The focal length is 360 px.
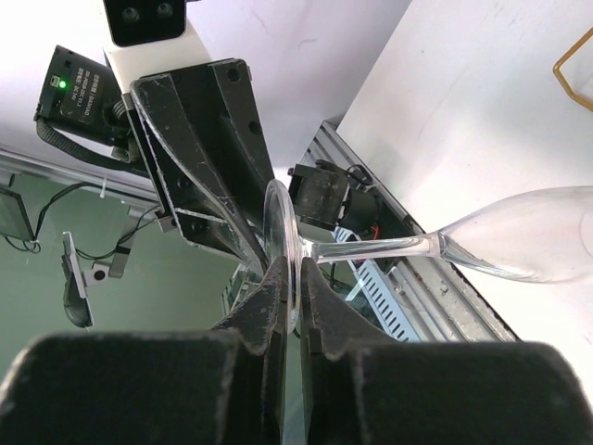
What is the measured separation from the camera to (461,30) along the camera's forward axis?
0.51 meters

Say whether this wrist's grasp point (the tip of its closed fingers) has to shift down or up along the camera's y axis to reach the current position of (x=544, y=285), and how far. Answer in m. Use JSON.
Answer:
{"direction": "down", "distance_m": 0.042}

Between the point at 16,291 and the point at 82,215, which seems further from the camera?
the point at 16,291

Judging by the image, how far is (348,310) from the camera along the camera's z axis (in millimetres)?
91

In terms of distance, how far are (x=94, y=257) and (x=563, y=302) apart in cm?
85.7

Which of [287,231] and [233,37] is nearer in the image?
[287,231]

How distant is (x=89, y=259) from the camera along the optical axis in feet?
2.66

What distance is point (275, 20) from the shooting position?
658 mm

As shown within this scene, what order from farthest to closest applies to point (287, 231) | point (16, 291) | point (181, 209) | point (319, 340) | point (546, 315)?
point (16, 291) > point (546, 315) > point (181, 209) > point (287, 231) > point (319, 340)

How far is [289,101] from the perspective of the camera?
29.75 inches

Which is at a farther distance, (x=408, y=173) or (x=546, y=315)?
(x=408, y=173)

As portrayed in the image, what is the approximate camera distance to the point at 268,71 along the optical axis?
0.71 metres

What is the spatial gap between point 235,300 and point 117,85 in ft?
2.31

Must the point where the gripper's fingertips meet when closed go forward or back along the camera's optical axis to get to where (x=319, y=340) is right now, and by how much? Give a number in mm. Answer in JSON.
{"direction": "back", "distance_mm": 80}

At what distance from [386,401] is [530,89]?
0.47 m

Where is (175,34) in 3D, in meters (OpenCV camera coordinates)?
(-0.072, -0.109, 0.209)

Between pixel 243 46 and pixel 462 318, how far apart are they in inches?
23.07

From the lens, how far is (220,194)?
0.633ft

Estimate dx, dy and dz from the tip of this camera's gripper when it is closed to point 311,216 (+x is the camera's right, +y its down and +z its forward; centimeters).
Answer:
(1.8, -2.5, 33.6)

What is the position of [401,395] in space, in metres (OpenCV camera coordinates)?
(0.009, 0.015, 0.030)

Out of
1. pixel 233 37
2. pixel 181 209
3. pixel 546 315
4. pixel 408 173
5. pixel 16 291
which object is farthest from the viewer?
pixel 16 291

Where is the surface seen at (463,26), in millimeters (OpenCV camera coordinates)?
(233, -278, 509)

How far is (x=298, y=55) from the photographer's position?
2.310 feet

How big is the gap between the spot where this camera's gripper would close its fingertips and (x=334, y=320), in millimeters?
66

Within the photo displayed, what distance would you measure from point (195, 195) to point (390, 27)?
0.66 metres

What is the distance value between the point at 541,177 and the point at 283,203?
1.042 feet

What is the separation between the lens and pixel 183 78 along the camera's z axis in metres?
0.20
